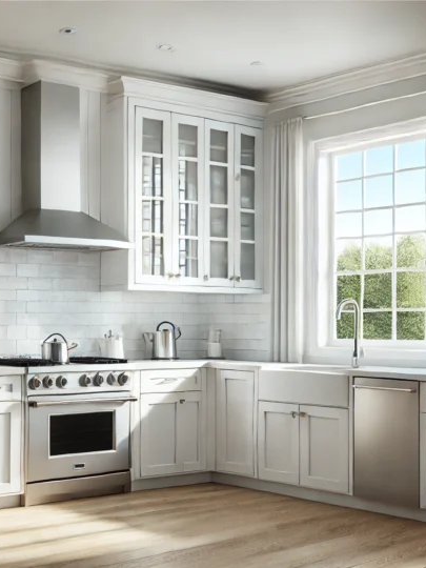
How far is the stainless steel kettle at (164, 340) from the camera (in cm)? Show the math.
Edges: (166, 320), (166, 359)
Real span ~ 29.7 cm
Apparent span = 359 - 320 = 39 px
Focal length ~ 870 px
Depth = focal length * real span / apparent span = 870 * 29.7 / 39 = 662.5 cm
